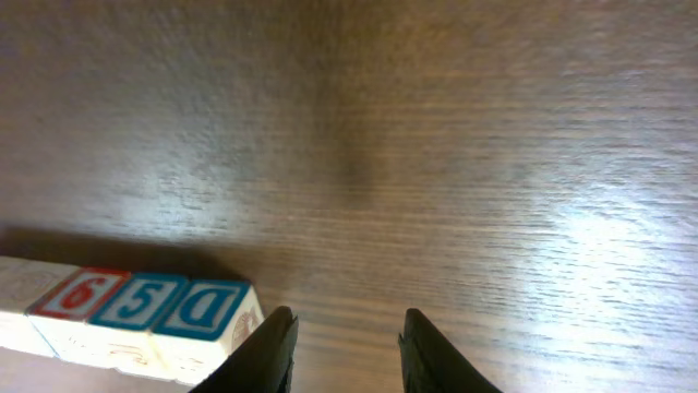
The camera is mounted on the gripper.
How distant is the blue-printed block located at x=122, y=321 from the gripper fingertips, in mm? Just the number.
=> 95
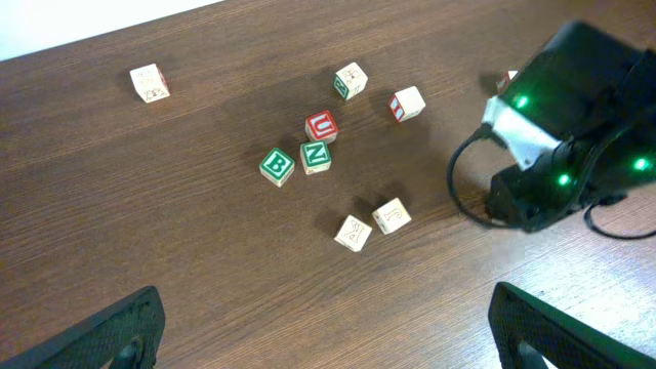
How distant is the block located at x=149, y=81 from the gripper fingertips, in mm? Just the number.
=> 399
